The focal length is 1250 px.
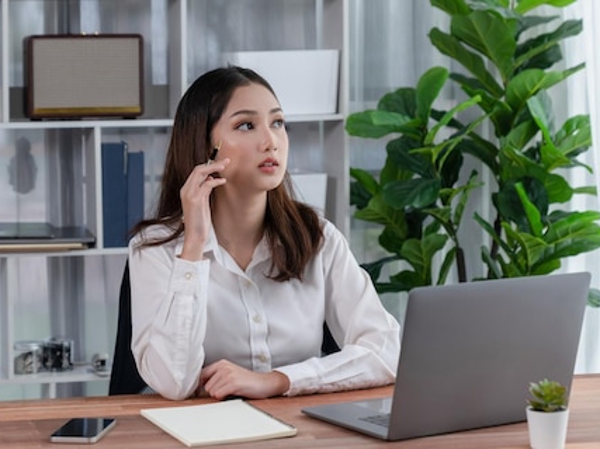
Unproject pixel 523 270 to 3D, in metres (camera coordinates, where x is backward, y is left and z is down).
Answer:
(-3.60, -0.64, 0.13)

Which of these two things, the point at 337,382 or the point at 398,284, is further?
the point at 398,284

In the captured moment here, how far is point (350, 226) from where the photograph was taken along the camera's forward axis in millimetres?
4247

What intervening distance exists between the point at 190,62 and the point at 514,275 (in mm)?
1278

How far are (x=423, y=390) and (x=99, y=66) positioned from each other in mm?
2015

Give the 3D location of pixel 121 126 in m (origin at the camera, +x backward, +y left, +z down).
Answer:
(-3.89, 0.55, -0.30)

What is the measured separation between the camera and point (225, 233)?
2.60 m

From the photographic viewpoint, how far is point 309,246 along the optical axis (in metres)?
2.61

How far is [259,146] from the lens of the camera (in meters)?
2.50

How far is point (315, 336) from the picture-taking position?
2.61 meters

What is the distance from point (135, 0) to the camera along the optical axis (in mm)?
4038

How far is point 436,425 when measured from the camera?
1.96 m

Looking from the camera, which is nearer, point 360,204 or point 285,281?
point 285,281

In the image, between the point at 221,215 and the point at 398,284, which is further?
the point at 398,284

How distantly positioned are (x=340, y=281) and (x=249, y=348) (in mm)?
247

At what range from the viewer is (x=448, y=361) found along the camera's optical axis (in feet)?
6.28

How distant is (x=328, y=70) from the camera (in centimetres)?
373

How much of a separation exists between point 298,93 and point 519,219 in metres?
0.75

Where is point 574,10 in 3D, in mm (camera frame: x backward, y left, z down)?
(-3752, -825, -645)

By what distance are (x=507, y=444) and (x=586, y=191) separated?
169 cm

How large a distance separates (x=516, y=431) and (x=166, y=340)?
2.30 feet
